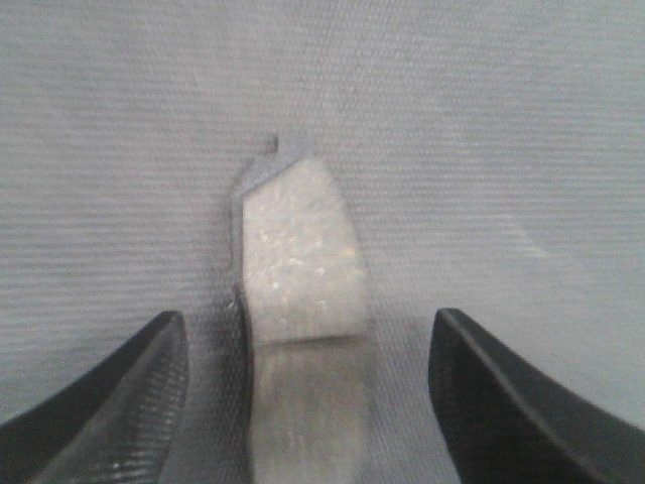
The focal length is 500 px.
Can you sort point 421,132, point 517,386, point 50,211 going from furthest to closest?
point 421,132 > point 50,211 > point 517,386

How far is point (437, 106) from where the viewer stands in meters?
0.18

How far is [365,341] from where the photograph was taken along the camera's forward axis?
0.16 meters

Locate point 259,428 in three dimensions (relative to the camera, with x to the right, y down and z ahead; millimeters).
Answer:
(-15, 63, 150)

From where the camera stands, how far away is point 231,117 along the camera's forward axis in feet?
0.54

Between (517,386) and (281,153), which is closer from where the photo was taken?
(517,386)

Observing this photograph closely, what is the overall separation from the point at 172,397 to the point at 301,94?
0.348 ft

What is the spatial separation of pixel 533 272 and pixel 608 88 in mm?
78

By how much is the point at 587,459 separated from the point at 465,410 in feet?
0.13

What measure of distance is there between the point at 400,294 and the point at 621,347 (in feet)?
0.30

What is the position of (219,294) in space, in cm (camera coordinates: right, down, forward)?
(-2.9, 2.4, 16.1)

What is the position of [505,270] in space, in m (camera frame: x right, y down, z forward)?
(0.072, 0.019, 0.183)

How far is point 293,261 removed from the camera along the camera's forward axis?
0.506ft

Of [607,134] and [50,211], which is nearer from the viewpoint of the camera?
[50,211]

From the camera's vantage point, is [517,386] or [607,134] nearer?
[517,386]

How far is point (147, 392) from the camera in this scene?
3.55 inches

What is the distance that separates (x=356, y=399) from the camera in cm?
15.9

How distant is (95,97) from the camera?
15.6 cm

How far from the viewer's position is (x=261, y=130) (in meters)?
0.17

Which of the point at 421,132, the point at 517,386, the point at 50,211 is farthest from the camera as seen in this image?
the point at 421,132

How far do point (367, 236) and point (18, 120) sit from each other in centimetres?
11.6

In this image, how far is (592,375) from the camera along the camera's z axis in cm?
18.9

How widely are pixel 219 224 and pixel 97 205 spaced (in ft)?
0.12
